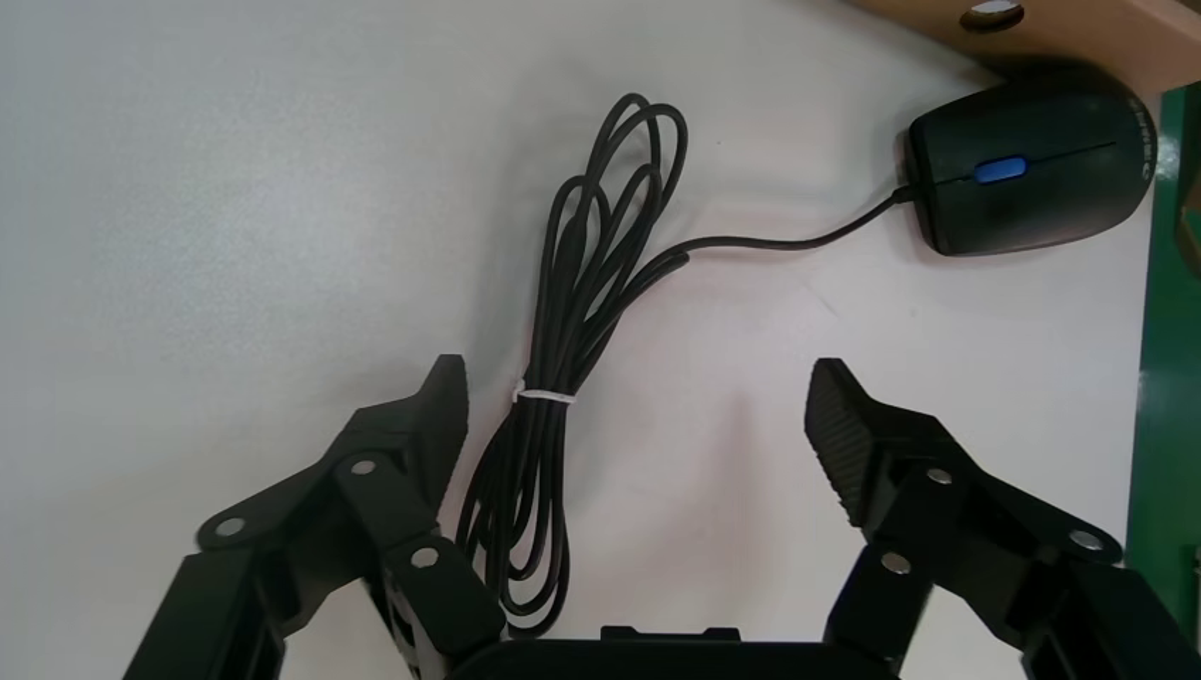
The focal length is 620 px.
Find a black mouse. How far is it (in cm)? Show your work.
Pixel: (1026, 162)
Edges: (913, 189), (1154, 136)
Span in the image = sqrt((1154 - 913)**2 + (189 - 136)**2) = 247 px
Physical span ~ 8.1 cm
Distance from the camera = focal length * physical span / span in the image = 620 * 8.1 / 247 = 20.3 cm
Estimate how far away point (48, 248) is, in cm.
14.4
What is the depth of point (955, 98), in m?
0.210
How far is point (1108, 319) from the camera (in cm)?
22.4
